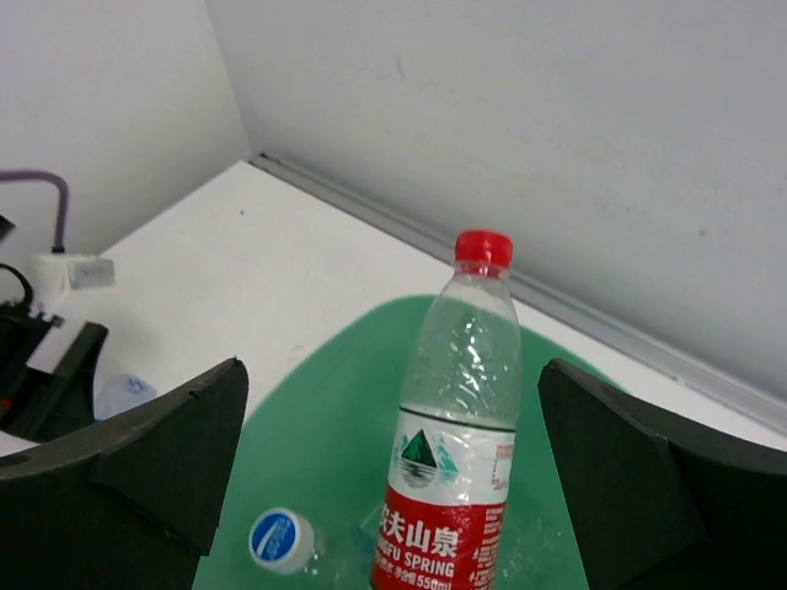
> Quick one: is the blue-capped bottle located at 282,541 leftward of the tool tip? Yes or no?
yes
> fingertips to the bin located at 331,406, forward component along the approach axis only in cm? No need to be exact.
7 cm
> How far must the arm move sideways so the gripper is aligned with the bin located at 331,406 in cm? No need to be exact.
left: 4 cm
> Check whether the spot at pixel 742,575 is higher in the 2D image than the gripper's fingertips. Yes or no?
no
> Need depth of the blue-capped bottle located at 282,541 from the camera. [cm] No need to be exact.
25 cm
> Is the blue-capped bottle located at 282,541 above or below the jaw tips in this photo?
below
